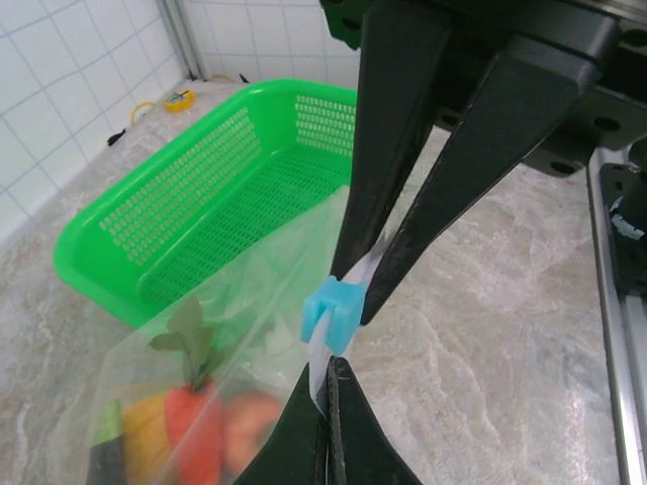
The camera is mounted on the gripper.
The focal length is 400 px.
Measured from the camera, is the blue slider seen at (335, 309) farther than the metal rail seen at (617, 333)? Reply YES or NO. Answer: NO
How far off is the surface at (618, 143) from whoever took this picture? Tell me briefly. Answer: About 11.6 cm from the camera.
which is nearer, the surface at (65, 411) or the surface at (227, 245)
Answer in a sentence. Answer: The surface at (65, 411) is the nearer one.
